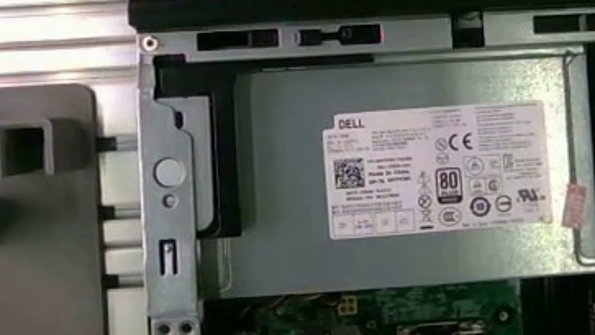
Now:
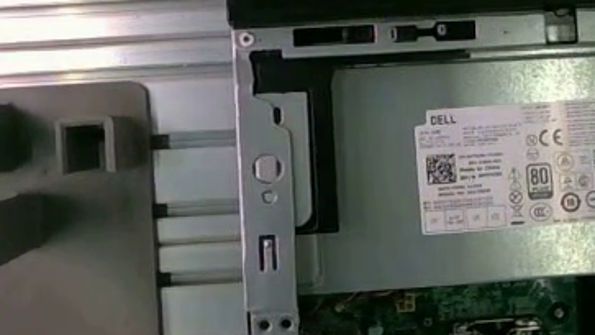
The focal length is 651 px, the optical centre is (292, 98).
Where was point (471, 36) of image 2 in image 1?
[376, 40]
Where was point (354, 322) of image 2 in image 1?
[297, 325]
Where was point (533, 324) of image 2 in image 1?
[477, 327]
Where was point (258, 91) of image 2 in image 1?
[159, 95]
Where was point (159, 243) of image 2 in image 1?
[105, 246]
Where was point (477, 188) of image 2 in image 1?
[386, 192]
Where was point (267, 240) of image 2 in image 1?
[168, 244]
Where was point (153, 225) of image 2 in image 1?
[98, 228]
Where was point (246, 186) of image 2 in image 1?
[147, 190]
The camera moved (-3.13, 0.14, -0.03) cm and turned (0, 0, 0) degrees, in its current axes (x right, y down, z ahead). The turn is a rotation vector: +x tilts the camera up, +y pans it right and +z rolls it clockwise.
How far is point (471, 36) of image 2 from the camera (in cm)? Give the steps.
Same point in image 1: (376, 40)
Lens distortion: small
With the camera's turn undone = (376, 40) rotated by (0, 0, 0) degrees = (376, 40)
Parallax in x = 376 - 471 = -95 px
Pixels from centre = 376 - 292 = 84 px
Depth = (focal length * move right - pixels from centre * move ahead) / parallax = (651 * (-3.13) - 84 * (-0.03)) / (-95) = (-2037.63 - (-2.52)) / (-95) = -2035.11 / (-95) = 21.4 cm
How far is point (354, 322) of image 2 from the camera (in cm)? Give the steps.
Same point in image 1: (297, 325)
Lens distortion: small
With the camera's turn undone = (297, 325) rotated by (0, 0, 0) degrees = (297, 325)
Parallax in x = 297 - 354 = -57 px
Pixels from centre = 297 - 292 = 5 px
Depth = (focal length * move right - pixels from centre * move ahead) / parallax = (651 * (-3.13) - 5 * (-0.03)) / (-57) = (-2037.63 - (-0.15)) / (-57) = -2037.48 / (-57) = 35.7 cm
